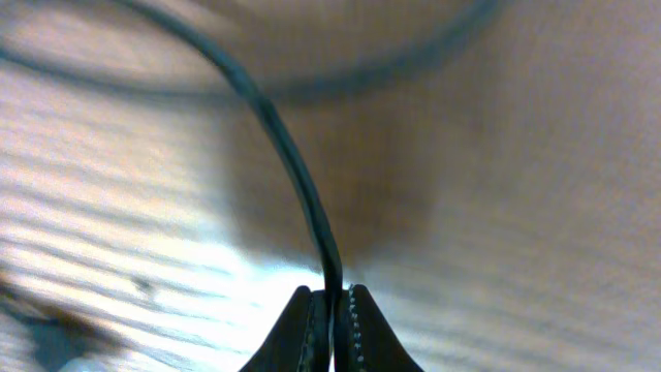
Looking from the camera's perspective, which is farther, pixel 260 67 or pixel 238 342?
pixel 238 342

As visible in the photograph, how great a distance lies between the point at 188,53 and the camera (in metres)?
0.096

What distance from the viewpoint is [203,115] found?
10.0 centimetres

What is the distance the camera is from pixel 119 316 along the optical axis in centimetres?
11.8

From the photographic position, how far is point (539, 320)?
111mm

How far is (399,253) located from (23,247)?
0.127 meters

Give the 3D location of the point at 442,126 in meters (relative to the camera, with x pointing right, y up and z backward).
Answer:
(0.032, 0.017, -0.098)

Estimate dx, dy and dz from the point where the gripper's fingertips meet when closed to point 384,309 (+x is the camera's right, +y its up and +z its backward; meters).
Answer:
(0.018, -0.008, -0.017)

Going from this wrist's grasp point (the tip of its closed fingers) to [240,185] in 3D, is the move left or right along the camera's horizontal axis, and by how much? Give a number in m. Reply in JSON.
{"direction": "left", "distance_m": 0.028}

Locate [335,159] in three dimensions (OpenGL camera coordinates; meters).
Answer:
(0.001, 0.008, -0.101)

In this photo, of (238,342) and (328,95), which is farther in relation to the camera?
(238,342)

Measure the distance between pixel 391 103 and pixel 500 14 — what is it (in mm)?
37

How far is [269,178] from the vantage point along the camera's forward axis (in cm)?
10.4

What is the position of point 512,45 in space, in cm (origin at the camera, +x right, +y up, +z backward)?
(5.0, 3.9, -9.2)

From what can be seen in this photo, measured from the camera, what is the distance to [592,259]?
0.105 m

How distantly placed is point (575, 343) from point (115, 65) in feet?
0.564

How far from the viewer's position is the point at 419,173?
10.1cm

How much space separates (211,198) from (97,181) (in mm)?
37

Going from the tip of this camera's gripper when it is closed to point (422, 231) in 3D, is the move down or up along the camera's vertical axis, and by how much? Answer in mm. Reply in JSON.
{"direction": "up", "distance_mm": 19}

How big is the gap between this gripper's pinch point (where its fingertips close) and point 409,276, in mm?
30

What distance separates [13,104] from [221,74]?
66mm

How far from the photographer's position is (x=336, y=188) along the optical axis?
0.339ft

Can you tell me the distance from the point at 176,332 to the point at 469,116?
0.398 ft

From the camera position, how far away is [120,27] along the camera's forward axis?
0.312 ft
